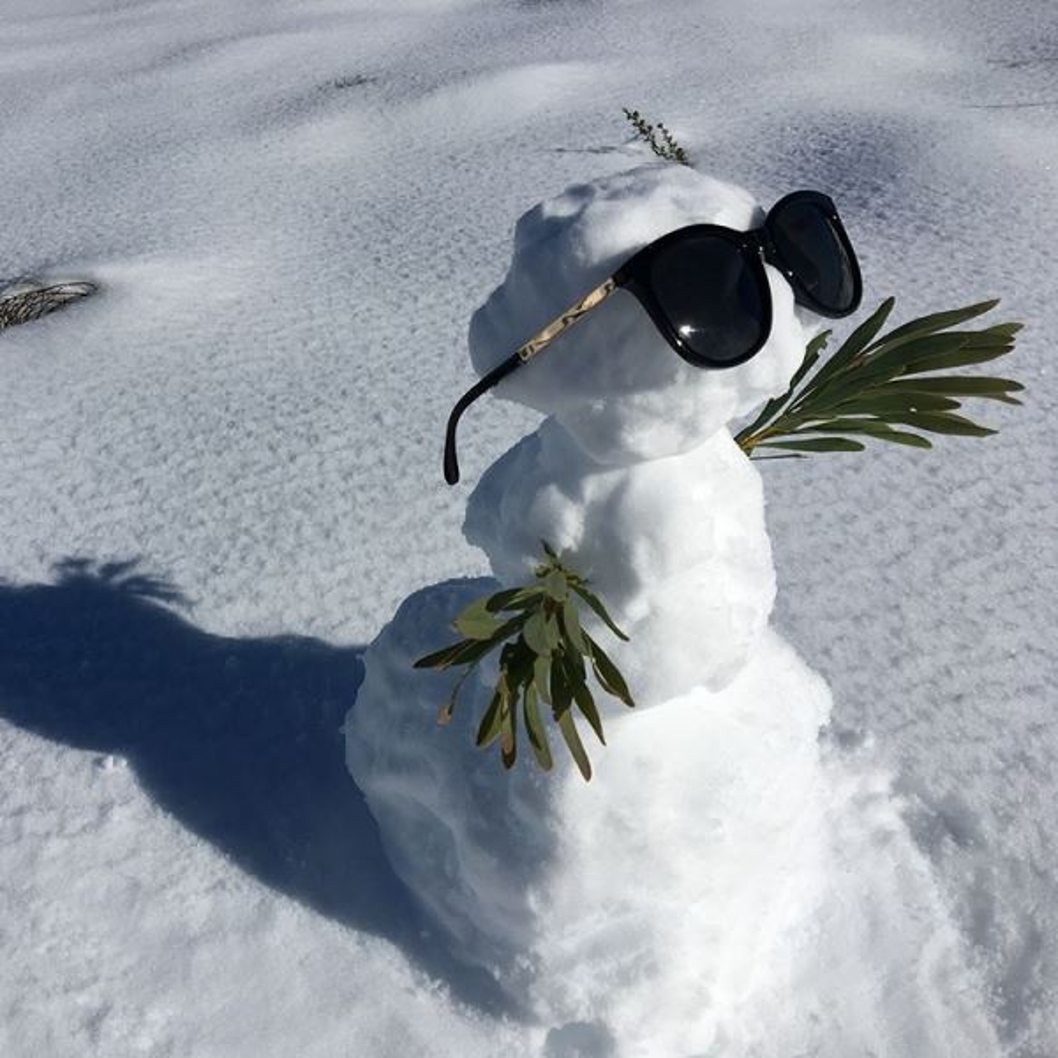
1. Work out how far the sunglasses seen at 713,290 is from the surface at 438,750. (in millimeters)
Estimated: 293 millimeters.
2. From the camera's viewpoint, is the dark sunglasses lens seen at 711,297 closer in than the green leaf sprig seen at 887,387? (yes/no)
Yes.
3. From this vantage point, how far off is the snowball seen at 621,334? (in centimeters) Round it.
Depth: 63 centimeters.
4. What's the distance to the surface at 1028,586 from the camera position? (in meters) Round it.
The depth is 1.01 meters.
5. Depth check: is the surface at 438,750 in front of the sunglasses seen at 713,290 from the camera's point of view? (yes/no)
No.
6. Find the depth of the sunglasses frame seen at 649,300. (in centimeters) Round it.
I'd say 61 centimeters.
